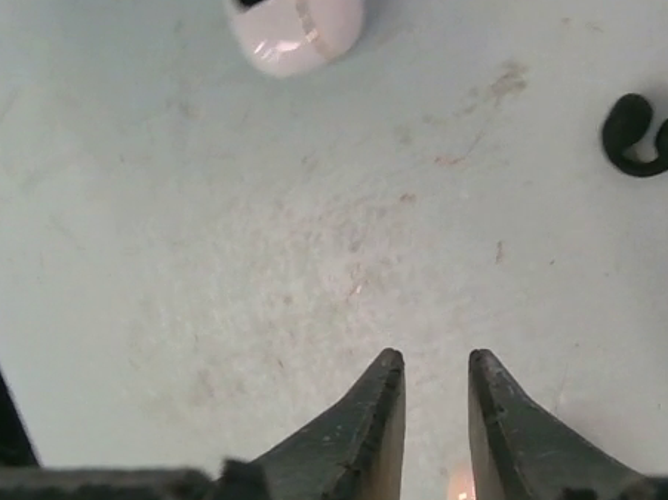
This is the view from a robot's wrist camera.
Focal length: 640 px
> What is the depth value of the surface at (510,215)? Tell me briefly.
Estimated at 20.7 centimeters.
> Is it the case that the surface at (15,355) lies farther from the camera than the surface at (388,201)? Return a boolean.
True
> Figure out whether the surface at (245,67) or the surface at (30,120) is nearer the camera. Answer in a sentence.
The surface at (245,67) is in front.
